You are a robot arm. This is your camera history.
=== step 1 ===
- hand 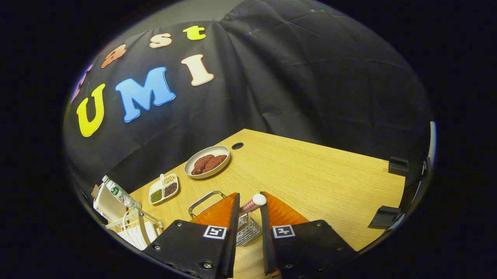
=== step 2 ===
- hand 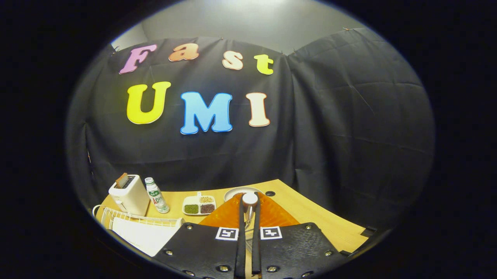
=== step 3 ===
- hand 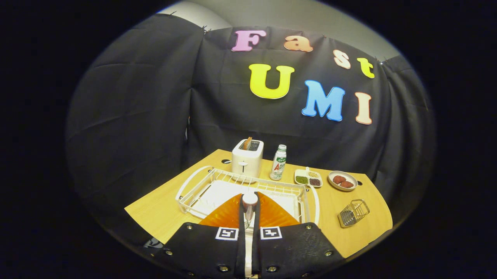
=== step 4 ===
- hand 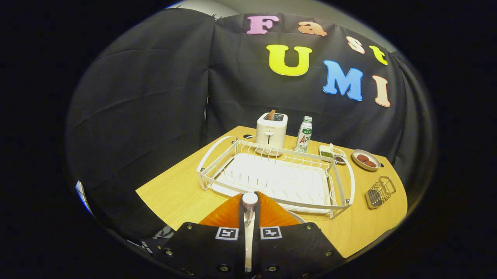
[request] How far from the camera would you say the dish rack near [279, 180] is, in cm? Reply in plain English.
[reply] The distance from the camera to the dish rack near [279, 180] is 38.0 cm.
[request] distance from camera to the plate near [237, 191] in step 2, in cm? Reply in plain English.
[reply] The distance from the camera to the plate near [237, 191] in step 2 is 58.8 cm.
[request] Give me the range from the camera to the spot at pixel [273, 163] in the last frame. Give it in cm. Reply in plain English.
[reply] Seen from the camera, the spot at pixel [273, 163] in the last frame lies at a depth of 46.8 cm.
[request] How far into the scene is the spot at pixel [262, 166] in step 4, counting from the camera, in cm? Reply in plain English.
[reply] The distance between the camera and the spot at pixel [262, 166] in step 4 comes out to 44.9 cm.
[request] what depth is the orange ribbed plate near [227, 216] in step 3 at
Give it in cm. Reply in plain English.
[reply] The camera is separated from the orange ribbed plate near [227, 216] in step 3 by 9.0 cm.
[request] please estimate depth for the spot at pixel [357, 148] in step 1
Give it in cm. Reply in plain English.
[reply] The distance between the lens and the spot at pixel [357, 148] in step 1 is 52.1 cm.
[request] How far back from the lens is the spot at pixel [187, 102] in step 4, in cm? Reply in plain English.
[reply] The estimated depth of the spot at pixel [187, 102] in step 4 from the camera is 74.6 cm.
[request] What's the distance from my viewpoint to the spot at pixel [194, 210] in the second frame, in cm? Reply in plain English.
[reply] The depth of the spot at pixel [194, 210] in the second frame is 41.7 cm.
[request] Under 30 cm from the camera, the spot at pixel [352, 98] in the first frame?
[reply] No.
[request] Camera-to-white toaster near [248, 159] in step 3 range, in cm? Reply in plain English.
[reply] In camera coordinates, the white toaster near [248, 159] in step 3 has a depth of 48.8 cm.
